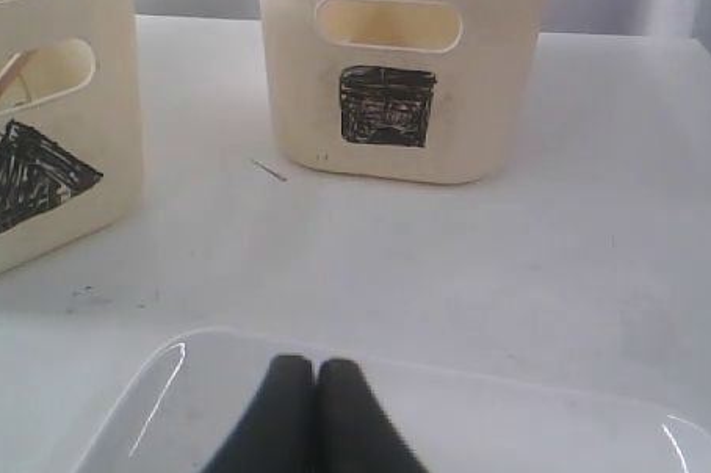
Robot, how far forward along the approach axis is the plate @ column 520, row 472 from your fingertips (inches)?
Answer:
around 6.2 inches
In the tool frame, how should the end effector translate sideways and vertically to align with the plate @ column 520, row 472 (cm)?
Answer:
8.7 centimetres right, 14.0 centimetres down
